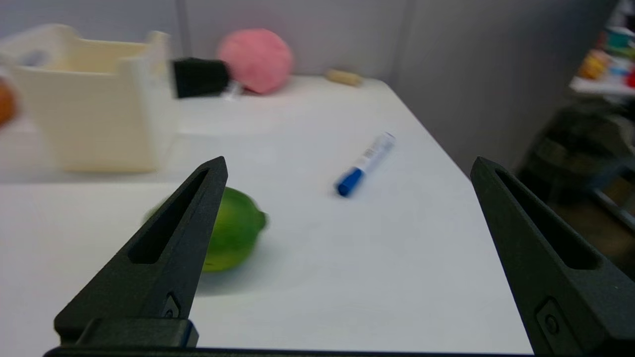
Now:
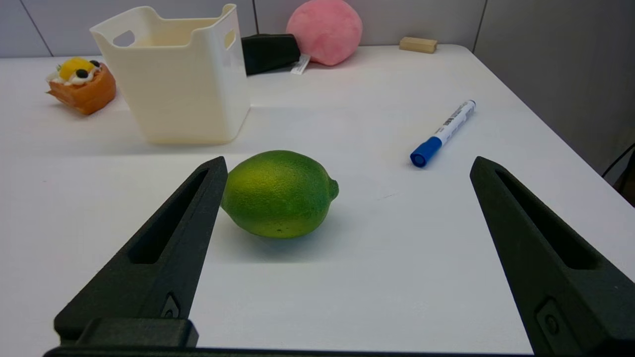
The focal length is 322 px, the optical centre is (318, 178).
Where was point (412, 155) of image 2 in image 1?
[337, 186]
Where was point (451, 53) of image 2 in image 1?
[373, 87]
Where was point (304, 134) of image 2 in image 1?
[235, 162]
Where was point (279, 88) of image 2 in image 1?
[209, 114]
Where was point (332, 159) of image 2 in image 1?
[262, 188]
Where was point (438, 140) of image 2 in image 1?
[359, 170]
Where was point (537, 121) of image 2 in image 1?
[441, 154]
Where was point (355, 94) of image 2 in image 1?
[285, 123]
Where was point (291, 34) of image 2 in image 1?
[222, 61]
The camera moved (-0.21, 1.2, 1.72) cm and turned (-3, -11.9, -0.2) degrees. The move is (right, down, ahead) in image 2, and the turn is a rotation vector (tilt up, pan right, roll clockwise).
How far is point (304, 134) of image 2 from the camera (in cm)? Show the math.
Match in image 1: (235, 162)
Lens distortion: small
Without the rotation = (235, 162) rotated by (3, 11.9, 0.2) degrees = (304, 146)
Shift in y = 146 - 134 = 12 px
Pixels from centre = 146 - 178 = -32 px
Depth = (focal length × move down - pixels from centre × move ahead) / shift = (322 × 1.2 - (-32) × 1.72) / 12 = (386.4 - (-55.04)) / 12 = 441.44 / 12 = 36.8 cm
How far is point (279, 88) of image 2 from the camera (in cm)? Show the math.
Match in image 1: (209, 114)
Lens distortion: small
Without the rotation = (209, 114) rotated by (3, 11.9, 0.2) degrees = (279, 99)
Shift in y = 99 - 88 = 11 px
Pixels from centre = 99 - 178 = -79 px
Depth = (focal length × move down - pixels from centre × move ahead) / shift = (322 × 1.2 - (-79) × 1.72) / 11 = (386.4 - (-135.88)) / 11 = 522.28 / 11 = 47.5 cm
